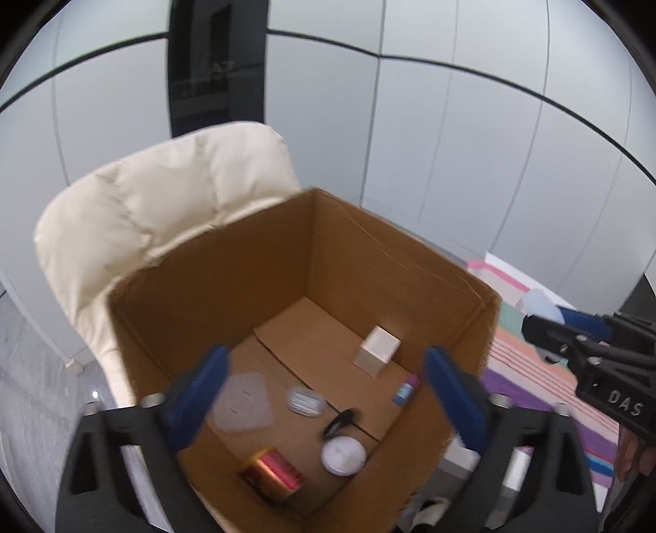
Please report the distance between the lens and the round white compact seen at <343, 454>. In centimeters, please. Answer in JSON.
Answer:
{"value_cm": 25.8}
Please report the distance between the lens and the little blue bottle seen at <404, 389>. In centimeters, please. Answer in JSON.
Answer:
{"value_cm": 33.2}
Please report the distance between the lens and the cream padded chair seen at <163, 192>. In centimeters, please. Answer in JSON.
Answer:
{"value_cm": 33.3}
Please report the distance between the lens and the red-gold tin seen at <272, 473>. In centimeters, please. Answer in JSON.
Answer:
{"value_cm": 20.9}
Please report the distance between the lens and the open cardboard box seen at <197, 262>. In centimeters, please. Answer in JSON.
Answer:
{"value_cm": 24.2}
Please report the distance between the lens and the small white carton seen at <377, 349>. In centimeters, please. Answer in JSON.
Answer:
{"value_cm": 34.5}
